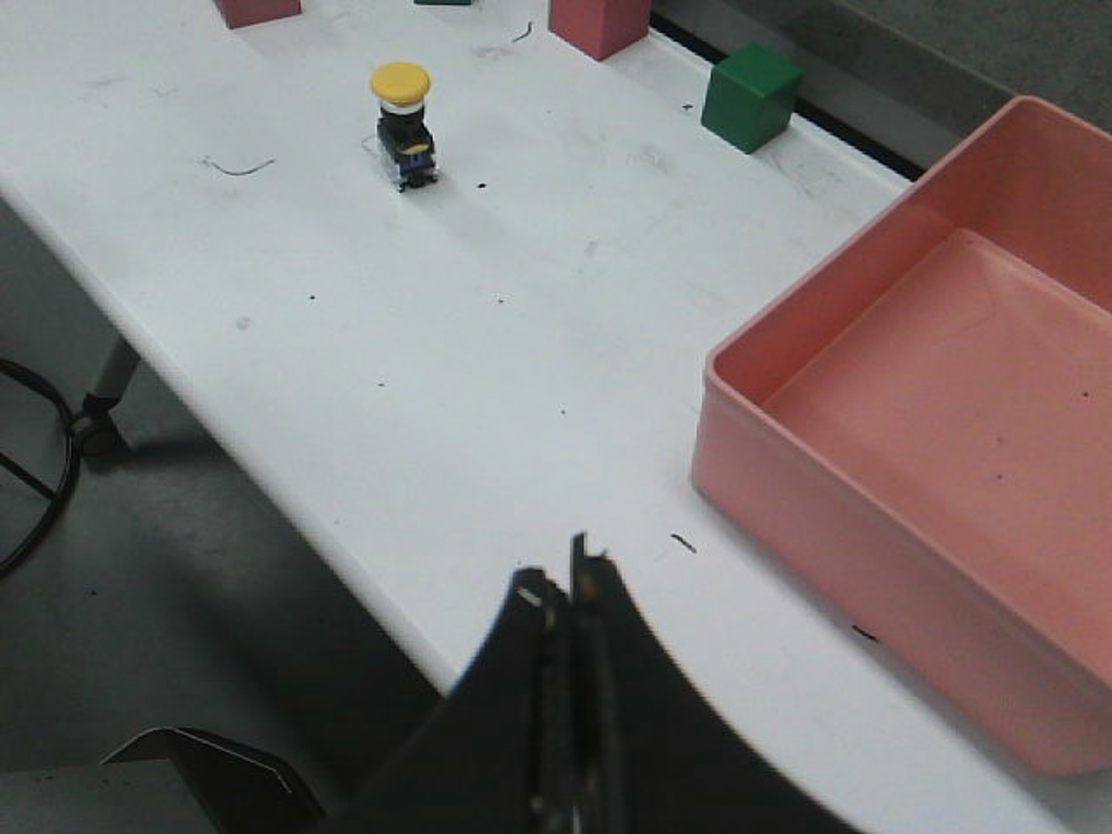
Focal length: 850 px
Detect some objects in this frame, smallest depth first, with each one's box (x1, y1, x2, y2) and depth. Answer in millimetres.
pink plastic bin: [693, 97, 1112, 775], 497 mm
yellow push button: [370, 63, 431, 108], 540 mm
green block: [702, 42, 803, 153], 601 mm

